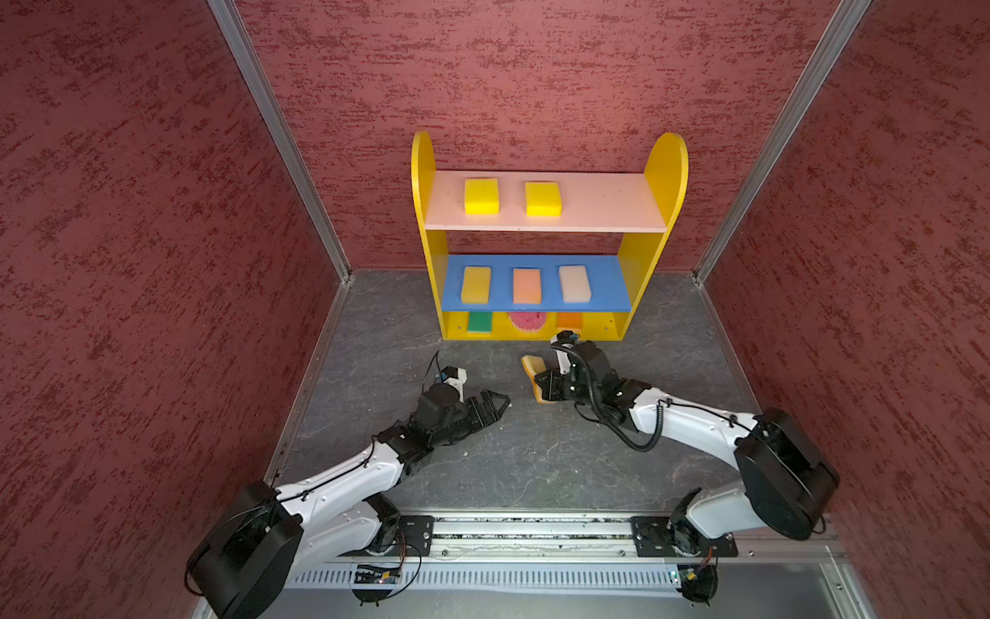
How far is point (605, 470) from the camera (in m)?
0.844
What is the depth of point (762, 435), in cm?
48.7
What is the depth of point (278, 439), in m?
0.927
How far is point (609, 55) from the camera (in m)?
0.784
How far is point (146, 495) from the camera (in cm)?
58.3
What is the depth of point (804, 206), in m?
0.860
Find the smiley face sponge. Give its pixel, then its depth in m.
(524, 322), 1.048 m
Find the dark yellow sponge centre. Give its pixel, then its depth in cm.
(476, 287), 98.0 cm
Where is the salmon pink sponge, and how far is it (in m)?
(527, 282), 0.983 m
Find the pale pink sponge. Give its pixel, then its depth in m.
(575, 282), 0.991 m
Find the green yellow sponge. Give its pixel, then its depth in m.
(479, 322), 1.071 m
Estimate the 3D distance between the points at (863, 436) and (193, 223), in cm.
129.6
